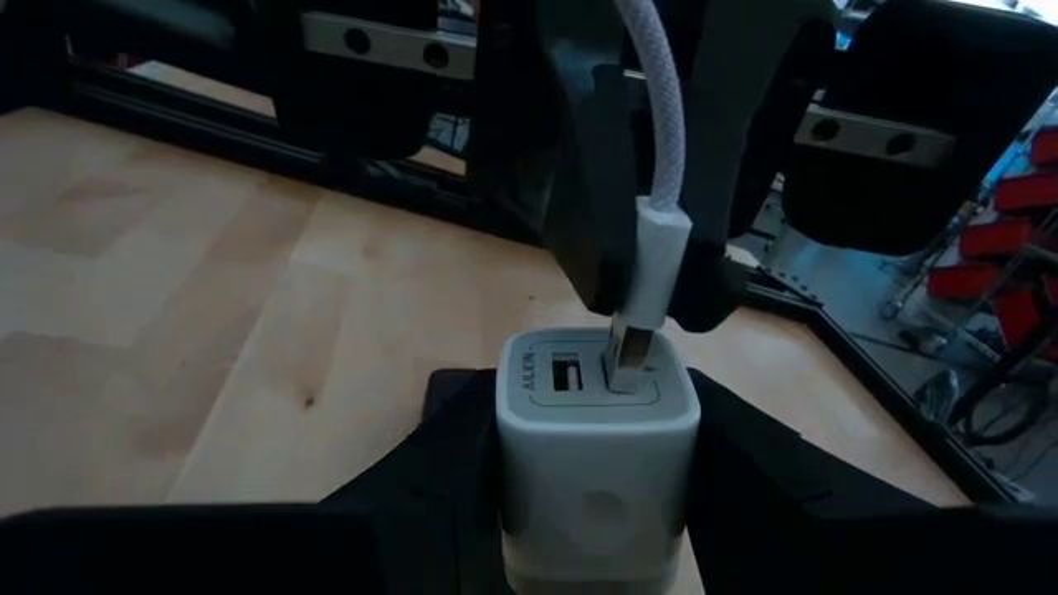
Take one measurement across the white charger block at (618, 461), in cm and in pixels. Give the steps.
Physical size ≈ 2.9 cm
Edge pixels: (503, 461), (691, 461)
Size in the image = 691 − 503 = 188 px
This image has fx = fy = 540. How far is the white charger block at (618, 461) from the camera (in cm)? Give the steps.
Distance = focal length × physical size / size in the image = 540 × 2.9 / 188 = 8.3 cm
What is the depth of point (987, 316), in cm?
342.4
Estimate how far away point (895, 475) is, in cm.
39.7
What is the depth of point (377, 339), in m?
0.31
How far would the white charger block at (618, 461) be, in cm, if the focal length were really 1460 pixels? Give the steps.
Distance = focal length × physical size / size in the image = 1460 × 2.9 / 188 = 22.5 cm
